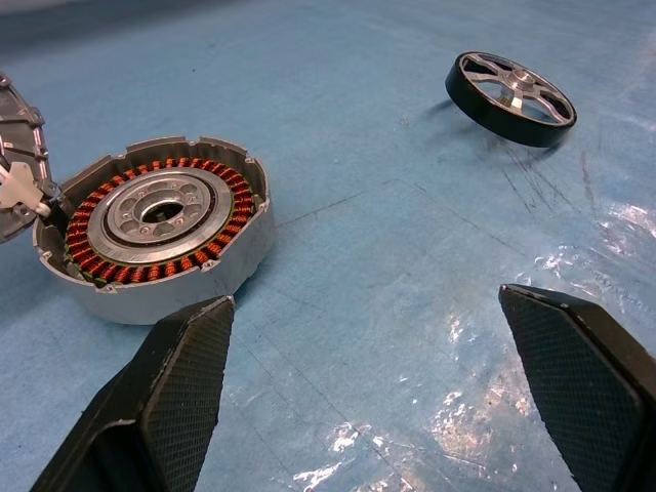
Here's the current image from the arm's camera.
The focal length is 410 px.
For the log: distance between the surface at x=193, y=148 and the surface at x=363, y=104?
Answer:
0.143 m
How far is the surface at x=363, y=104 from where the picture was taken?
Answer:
0.293 m
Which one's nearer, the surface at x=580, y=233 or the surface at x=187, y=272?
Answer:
the surface at x=187, y=272
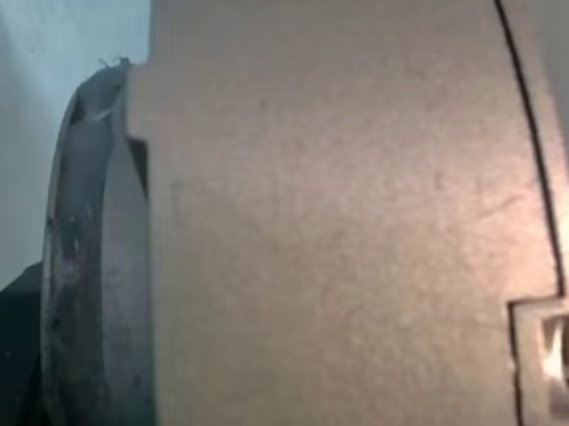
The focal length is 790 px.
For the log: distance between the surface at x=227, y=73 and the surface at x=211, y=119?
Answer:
0.005 m
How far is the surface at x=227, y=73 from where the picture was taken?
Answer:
0.063 m
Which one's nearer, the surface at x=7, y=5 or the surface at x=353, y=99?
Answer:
the surface at x=353, y=99
